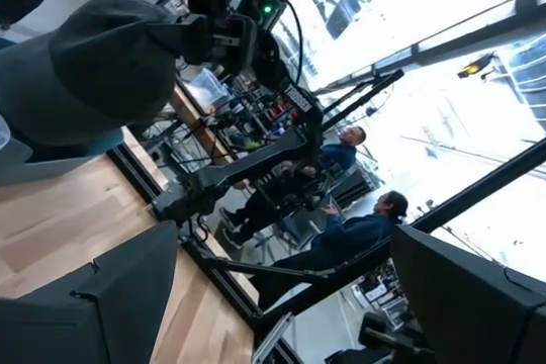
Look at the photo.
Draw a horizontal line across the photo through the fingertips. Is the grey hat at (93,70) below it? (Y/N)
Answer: N
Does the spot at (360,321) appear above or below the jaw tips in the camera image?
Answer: below
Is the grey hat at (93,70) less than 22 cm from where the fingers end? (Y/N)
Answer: N
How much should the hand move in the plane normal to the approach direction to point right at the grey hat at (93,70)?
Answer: left 23.4 cm, up 5.1 cm
